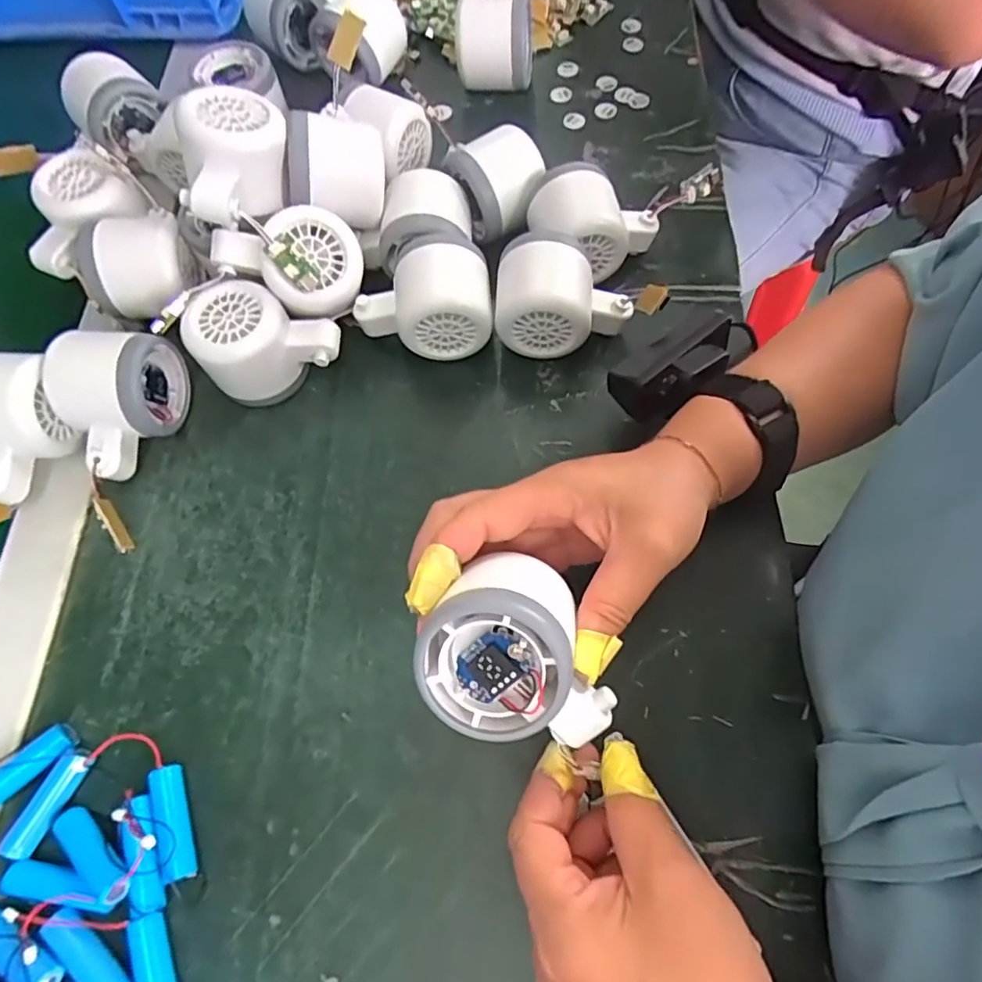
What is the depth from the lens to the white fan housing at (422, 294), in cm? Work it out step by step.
Edge pixels: (352, 307), (492, 307)
Real size parallel to the image plane ~ 8.7 cm
Size in the image = 492 - 352 = 140 px
Focal length ~ 590 px
Distance from the camera = focal length * real size / size in the image = 590 * 8.7 / 140 = 36.7 cm
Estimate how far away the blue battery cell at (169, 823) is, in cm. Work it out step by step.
Edge pixels: (163, 766), (182, 881)
Real size parallel to the image plane ~ 5.6 cm
Size in the image = sqrt((182 - 163)**2 + (881 - 766)**2) = 117 px
Distance from the camera = focal length * real size / size in the image = 590 * 5.6 / 117 = 28.2 cm
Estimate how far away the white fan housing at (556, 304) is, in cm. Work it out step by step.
Edge pixels: (494, 307), (634, 307)
Real size parallel to the image plane ~ 8.7 cm
Size in the image = 634 - 494 = 140 px
Distance from the camera = focal length * real size / size in the image = 590 * 8.7 / 140 = 36.7 cm
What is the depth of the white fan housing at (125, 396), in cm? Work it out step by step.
Edge pixels: (116, 332), (116, 482)
Real size parallel to the image plane ~ 8.9 cm
Size in the image = 482 - 332 = 150 px
Distance from the camera = focal length * real size / size in the image = 590 * 8.9 / 150 = 35.0 cm
